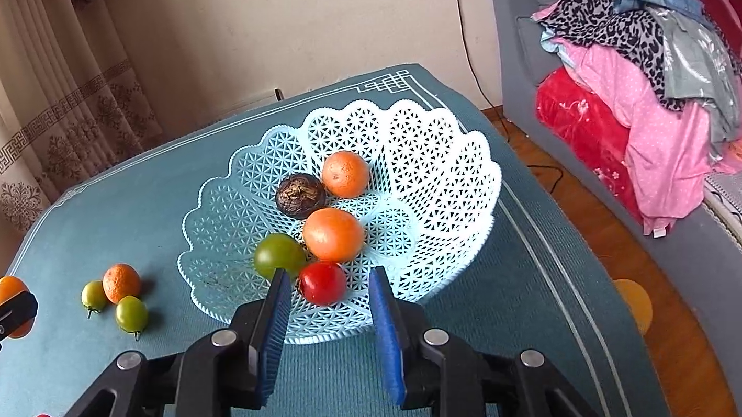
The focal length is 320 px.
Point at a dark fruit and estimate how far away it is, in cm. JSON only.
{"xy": [299, 195], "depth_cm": 25.5}
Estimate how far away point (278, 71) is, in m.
1.351
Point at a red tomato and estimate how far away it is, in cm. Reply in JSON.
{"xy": [322, 282], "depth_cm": 18.9}
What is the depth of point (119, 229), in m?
0.350
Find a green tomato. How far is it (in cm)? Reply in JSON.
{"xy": [279, 249], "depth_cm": 20.8}
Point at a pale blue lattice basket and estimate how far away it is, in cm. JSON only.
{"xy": [424, 211], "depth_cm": 23.1}
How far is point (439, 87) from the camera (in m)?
0.401
